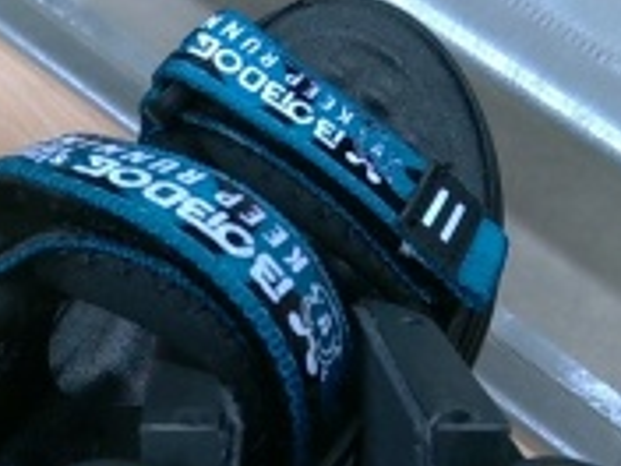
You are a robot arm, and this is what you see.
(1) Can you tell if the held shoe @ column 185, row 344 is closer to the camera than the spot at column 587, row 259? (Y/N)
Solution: Y
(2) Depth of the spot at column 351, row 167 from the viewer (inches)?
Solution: 4.6 in
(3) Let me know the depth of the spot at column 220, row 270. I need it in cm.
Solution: 8.6 cm
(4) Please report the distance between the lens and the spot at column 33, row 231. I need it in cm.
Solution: 9.7 cm
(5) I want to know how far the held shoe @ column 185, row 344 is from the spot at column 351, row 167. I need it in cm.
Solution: 4.1 cm
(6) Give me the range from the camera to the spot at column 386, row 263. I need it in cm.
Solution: 11.9 cm
